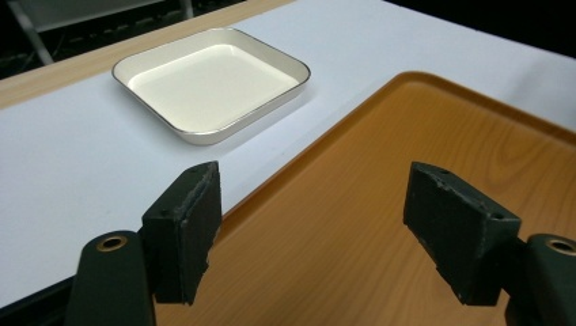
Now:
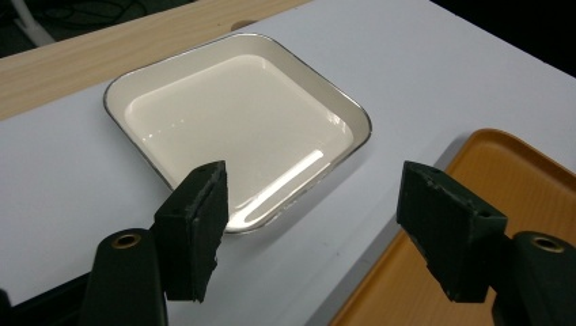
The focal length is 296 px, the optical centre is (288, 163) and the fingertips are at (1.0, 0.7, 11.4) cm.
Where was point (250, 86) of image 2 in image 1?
[221, 63]
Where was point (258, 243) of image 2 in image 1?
[222, 147]
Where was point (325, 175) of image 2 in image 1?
[272, 101]
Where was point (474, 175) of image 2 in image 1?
[400, 107]
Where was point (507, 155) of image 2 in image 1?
[430, 90]
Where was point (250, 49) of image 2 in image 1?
[221, 40]
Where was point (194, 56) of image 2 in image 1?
[179, 45]
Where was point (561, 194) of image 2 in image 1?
[490, 119]
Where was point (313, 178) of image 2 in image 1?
[264, 104]
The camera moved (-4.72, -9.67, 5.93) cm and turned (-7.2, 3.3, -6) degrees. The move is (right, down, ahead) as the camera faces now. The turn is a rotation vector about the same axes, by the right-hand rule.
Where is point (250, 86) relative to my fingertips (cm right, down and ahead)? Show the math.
Match in image 1: (221, 63)
Lens distortion: small
Corrected for the turn = (221, 63) rotated by (7.2, -3.3, 6) degrees = (212, 10)
Disparity in y = 10 − 86 = -76 px
Pixels from centre = 10 − 163 = -153 px
Depth = (focal length × move down − pixels from centre × move ahead) / disparity = (296 × (-9.67) − (-153) × 5.93) / (-76) = (-2862.32 − (-907.29)) / (-76) = -1955.03 / (-76) = 25.7 cm
Right of the camera = (x − centre x) × depth / focal length = (250 − 288) × 25.7 / 296 = -3.3 cm
Down from the camera = (y − centre y) × depth / focal length = (86 − 163) × 25.7 / 296 = -6.7 cm
Offset = (right, down, depth) − fingertips = (-3.3, -6.7, 25.7) − (1.0, 0.7, 11.4) = (-4.3, -7.4, 14.3) cm
Between the fingers? no
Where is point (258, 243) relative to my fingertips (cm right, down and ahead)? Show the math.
Match in image 1: (222, 147)
Lens distortion: small
Corrected for the turn = (222, 147) rotated by (7.2, -3.3, 6) degrees = (207, 101)
Disparity in y = 101 − 243 = -142 px
Pixels from centre = 101 − 163 = -62 px
Depth = (focal length × move down − pixels from centre × move ahead) / disparity = (296 × (-9.67) − (-62) × 5.93) / (-142) = (-2862.32 − (-367.66)) / (-142) = -2494.66 / (-142) = 17.6 cm
Right of the camera = (x − centre x) × depth / focal length = (258 − 288) × 17.6 / 296 = -1.8 cm
Down from the camera = (y − centre y) × depth / focal length = (243 − 163) × 17.6 / 296 = 4.8 cm
Offset = (right, down, depth) − fingertips = (-1.8, 4.8, 17.6) − (1.0, 0.7, 11.4) = (-2.8, 4.1, 6.2) cm
Between the fingers? no
